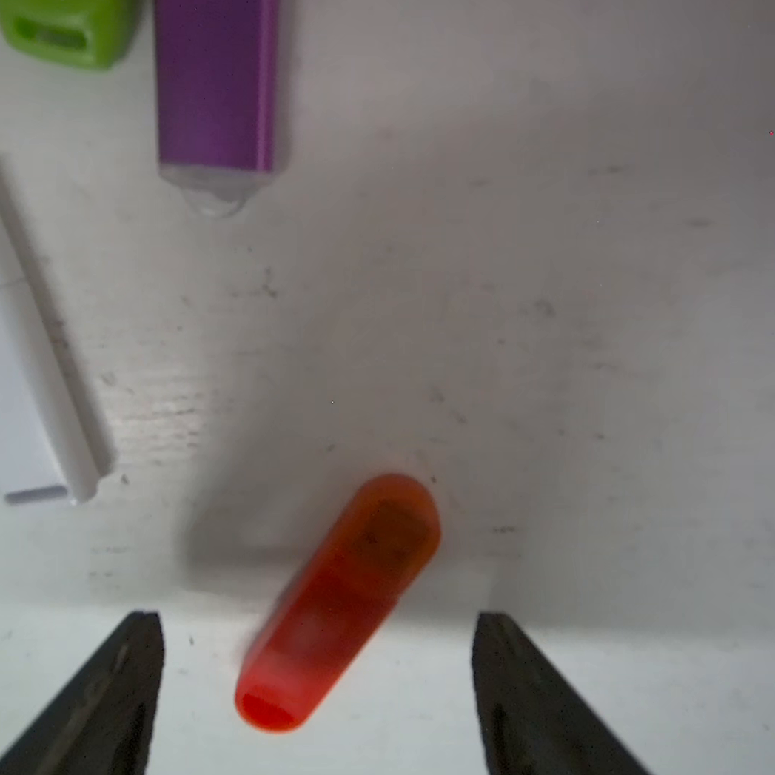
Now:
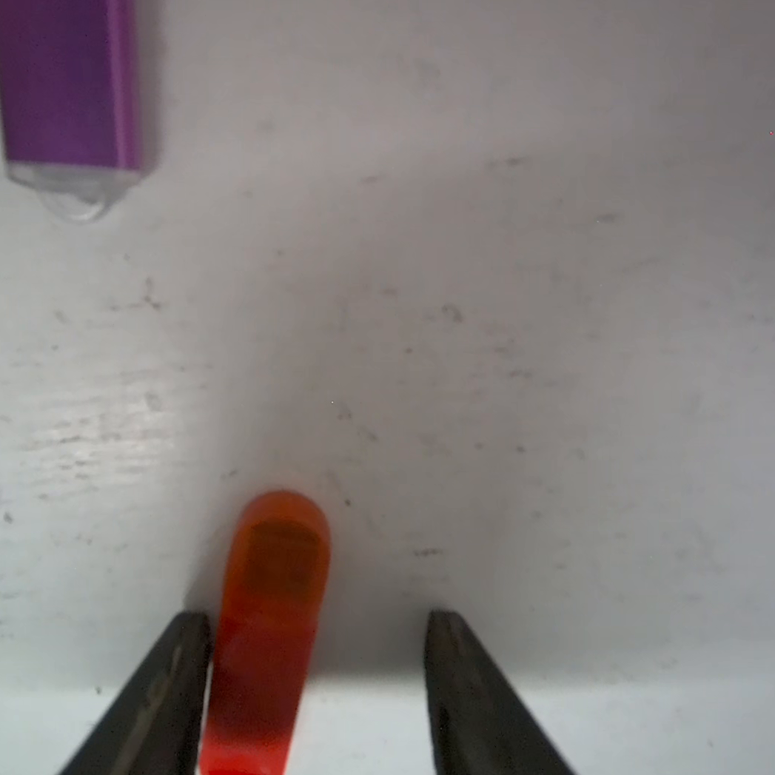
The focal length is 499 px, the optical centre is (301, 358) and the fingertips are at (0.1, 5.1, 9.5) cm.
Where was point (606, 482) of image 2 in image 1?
[679, 471]
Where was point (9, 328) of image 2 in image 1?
[140, 310]
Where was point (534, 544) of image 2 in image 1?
[606, 527]
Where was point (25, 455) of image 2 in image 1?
[144, 424]
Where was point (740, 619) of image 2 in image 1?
out of view
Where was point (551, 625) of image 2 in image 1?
[617, 603]
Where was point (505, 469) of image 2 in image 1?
[584, 455]
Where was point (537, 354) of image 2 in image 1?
[621, 349]
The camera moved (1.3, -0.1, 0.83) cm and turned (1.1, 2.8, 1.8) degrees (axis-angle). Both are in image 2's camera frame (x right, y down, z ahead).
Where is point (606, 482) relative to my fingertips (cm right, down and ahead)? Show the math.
Same point in image 1: (679, 471)
Lens distortion: small
Without the rotation = (679, 471) rotated by (-1.1, -2.8, -1.8) degrees = (647, 466)
Disparity in x = 647 − 606 = 41 px
Pixels from centre = 647 − 301 = 346 px
Depth = (focal length × move right − pixels from centre × move ahead) / disparity = (499 × 1.3 − 346 × 0.83) / 41 = (648.7 − 287.18) / 41 = 361.52 / 41 = 8.8 cm
Right of the camera ≈ 5.4 cm
Down from the camera ≈ 2.0 cm
Offset = (right, down, depth) − fingertips = (5.4, 2.0, 8.8) − (0.1, 5.1, 9.5) = (5.3, -3.1, -0.7) cm
Is that point where the fingertips would close? no
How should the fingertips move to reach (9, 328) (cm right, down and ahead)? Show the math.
Same point in image 1: (140, 310)
Lens distortion: small
Without the rotation = (140, 310) rotated by (-1.1, -2.8, -1.8) degrees = (112, 324)
Disparity in x = 112 − 9 = 103 px
Pixels from centre = 112 − 301 = -189 px
Depth = (focal length × move right − pixels from centre × move ahead) / disparity = (499 × 1.3 − (-189) × 0.83) / 103 = (648.7 − (-156.87)) / 103 = 805.57 / 103 = 7.8 cm
Right of the camera = (x − centre x) × depth / focal length = (9 − 301) × 7.8 / 499 = -4.6 cm
Down from the camera = (y − centre y) × depth / focal length = (328 − 358) × 7.8 / 499 = -0.5 cm
Offset = (right, down, depth) − fingertips = (-4.6, -0.5, 7.8) − (0.1, 5.1, 9.5) = (-4.7, -5.6, -1.7) cm
Is that point where the fingertips would close? no
